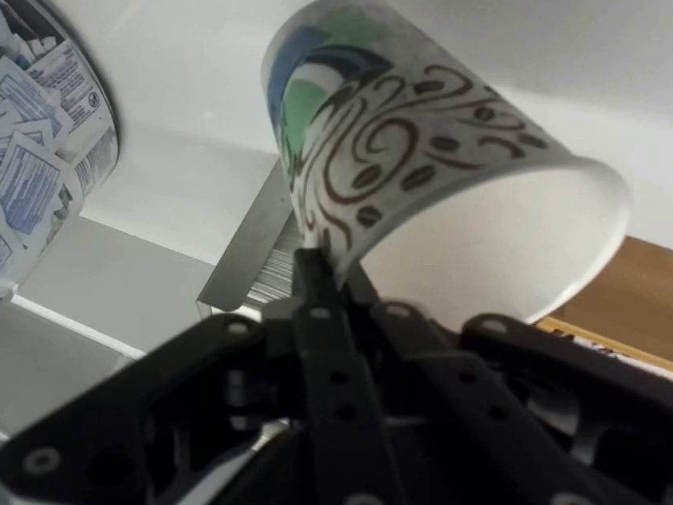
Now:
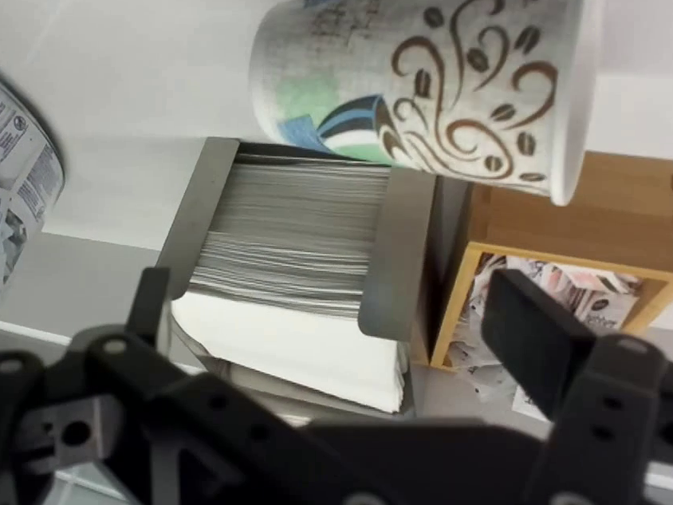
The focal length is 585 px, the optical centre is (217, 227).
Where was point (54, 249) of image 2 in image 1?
[86, 233]
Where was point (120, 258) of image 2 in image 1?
[148, 255]
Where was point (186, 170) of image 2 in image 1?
[245, 182]
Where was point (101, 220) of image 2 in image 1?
[136, 212]
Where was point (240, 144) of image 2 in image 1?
hidden
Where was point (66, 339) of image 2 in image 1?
[76, 324]
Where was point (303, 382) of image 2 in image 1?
hidden
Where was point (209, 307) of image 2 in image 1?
hidden
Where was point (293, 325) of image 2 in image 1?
hidden
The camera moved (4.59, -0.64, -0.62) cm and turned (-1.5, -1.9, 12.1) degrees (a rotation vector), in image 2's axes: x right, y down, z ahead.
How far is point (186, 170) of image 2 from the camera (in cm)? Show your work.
Match in image 1: (245, 182)
Lens distortion: small
Without the rotation = (245, 182) rotated by (1.5, 1.9, -12.1) degrees = (253, 160)
Shift in x = 253 - 186 = 67 px
Pixels from centre = 253 - 217 = 36 px
Depth = (focal length × move right - pixels from centre × move ahead) / shift = (585 × 4.59 - 36 × (-0.62)) / 67 = (2685.15 - (-22.32)) / 67 = 2707.47 / 67 = 40.4 cm
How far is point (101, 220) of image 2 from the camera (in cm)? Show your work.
Match in image 1: (136, 212)
Lens distortion: small
Without the rotation = (136, 212) rotated by (1.5, 1.9, -12.1) degrees = (153, 212)
Shift in x = 153 - 101 = 52 px
Pixels from centre = 153 - 217 = -64 px
Depth = (focal length × move right - pixels from centre × move ahead) / shift = (585 × 4.59 - (-64) × (-0.62)) / 52 = (2685.15 - 39.68) / 52 = 2645.47 / 52 = 50.9 cm
